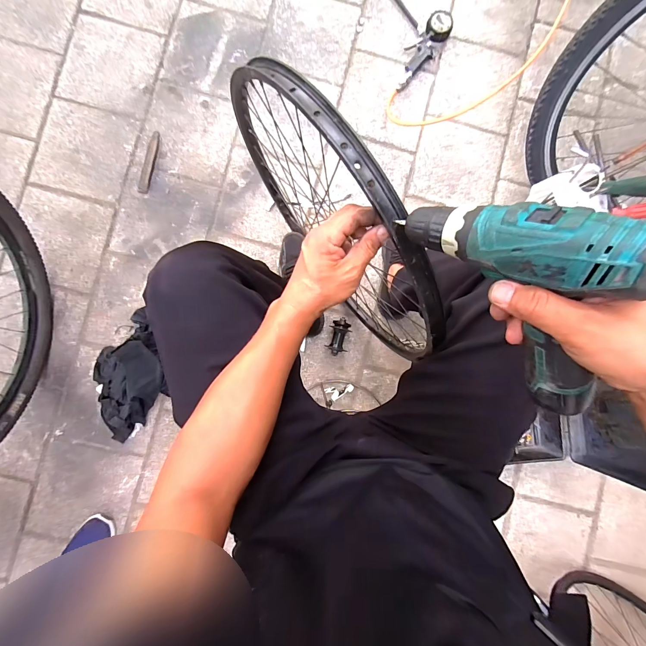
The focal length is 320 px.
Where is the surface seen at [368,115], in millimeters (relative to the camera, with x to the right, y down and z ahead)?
(130, -586, 892)

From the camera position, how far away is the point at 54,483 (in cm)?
80.6

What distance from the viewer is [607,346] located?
0.214m

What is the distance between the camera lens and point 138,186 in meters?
0.846

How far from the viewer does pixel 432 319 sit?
0.404 metres

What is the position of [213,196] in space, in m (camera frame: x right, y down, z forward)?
(-0.300, -0.345, 0.864)

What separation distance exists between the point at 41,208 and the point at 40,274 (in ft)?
0.647

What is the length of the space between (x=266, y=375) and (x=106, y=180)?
2.737 ft

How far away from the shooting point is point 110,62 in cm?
85.0

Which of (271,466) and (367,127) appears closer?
(271,466)

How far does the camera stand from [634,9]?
0.558m

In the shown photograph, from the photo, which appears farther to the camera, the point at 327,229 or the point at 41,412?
the point at 41,412

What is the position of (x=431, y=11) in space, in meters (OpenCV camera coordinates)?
(0.306, -0.882, 0.896)

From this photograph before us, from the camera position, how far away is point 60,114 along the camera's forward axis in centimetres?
84.0

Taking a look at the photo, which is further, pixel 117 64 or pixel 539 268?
pixel 117 64

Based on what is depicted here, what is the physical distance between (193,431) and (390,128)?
934 millimetres

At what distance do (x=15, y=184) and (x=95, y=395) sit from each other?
0.581m

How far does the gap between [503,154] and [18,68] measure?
132.9 centimetres

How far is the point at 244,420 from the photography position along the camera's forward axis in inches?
12.65

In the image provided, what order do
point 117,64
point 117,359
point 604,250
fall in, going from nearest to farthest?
point 604,250 < point 117,359 < point 117,64

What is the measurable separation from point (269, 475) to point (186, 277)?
0.265m

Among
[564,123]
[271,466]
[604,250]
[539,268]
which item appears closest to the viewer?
[604,250]

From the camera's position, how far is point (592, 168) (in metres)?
0.607
